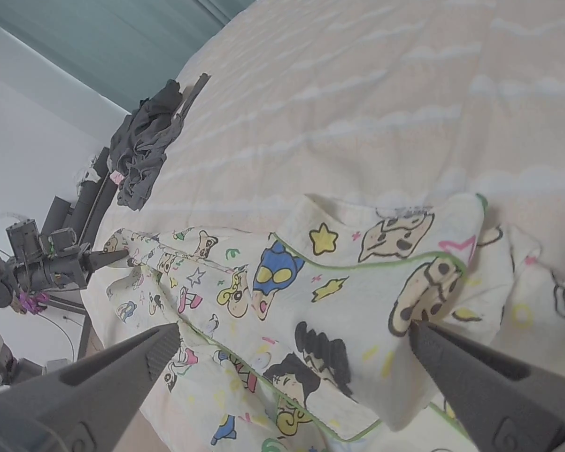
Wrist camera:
How far away from the viewer does point (189, 376) sit?
a: 5 inches
b: 14 inches
c: 3 inches
d: 8 inches
Answer: d: 8 inches
How far is point (432, 131) from me, looking through this camera?
a: 6 inches
b: 10 inches
Answer: a: 6 inches
how far point (263, 378) from point (432, 131)
a: 5 inches
b: 9 inches
Answer: b: 9 inches
In this picture, how far from the camera is point (403, 53)?
a: 8 inches
b: 4 inches
c: 2 inches
d: 1 inch
Answer: a: 8 inches
Depth to point (123, 179), please.
a: 25 inches
b: 7 inches
c: 4 inches
d: 13 inches
Answer: a: 25 inches
Range to point (263, 378)?
a: 4 inches
b: 6 inches
c: 10 inches
Answer: b: 6 inches
Point (72, 156) or point (341, 105), farther from camera?
a: point (72, 156)
b: point (341, 105)
Answer: a: point (72, 156)
